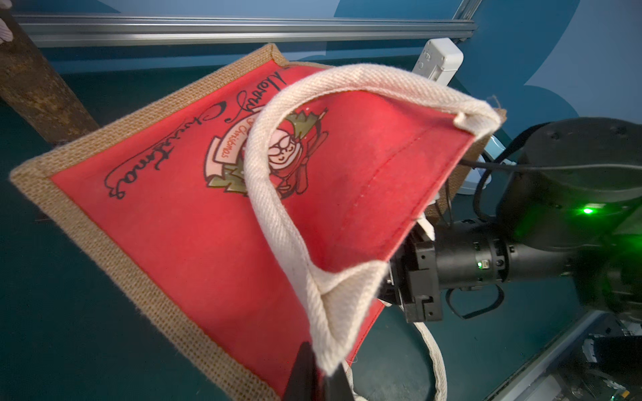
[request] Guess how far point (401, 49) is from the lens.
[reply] 62.4 cm
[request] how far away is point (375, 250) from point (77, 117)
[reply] 35.2 cm
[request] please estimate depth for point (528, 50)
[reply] 53.1 cm
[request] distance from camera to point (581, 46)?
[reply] 46.1 cm
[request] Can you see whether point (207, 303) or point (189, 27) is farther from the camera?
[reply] point (189, 27)
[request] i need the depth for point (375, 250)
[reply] 8.2 cm
